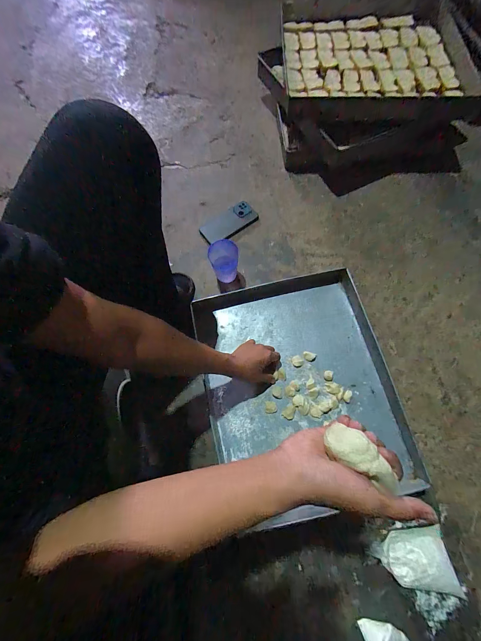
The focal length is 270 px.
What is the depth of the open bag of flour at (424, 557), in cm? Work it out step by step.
Edge pixels: (372, 544), (465, 598)
Real span parallel to the image plane: about 21.3 cm
Apparent span = sqrt((465 - 372)^2 + (598 - 544)^2) = 108 px
Distance = focal length * real span / apparent span = 270 * 21.3 / 108 = 53.2 cm
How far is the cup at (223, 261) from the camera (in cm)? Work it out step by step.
Edge pixels: (224, 238), (224, 283)
Real span parallel to the image plane: about 11.7 cm
Apparent span = 283 - 238 = 45 px
Distance = focal length * real span / apparent span = 270 * 11.7 / 45 = 70.2 cm
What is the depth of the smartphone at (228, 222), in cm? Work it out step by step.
Edge pixels: (204, 239), (253, 208)
Real span parallel to the image plane: about 17.1 cm
Apparent span = sqrt((253 - 204)^2 + (239 - 208)^2) = 58 px
Distance = focal length * real span / apparent span = 270 * 17.1 / 58 = 79.6 cm
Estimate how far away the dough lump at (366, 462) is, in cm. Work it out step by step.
Edge pixels: (324, 434), (399, 482)
Real span parallel to the image plane: about 8.7 cm
Apparent span = sqrt((399 - 324)^2 + (482 - 434)^2) = 89 px
Distance = focal length * real span / apparent span = 270 * 8.7 / 89 = 26.4 cm
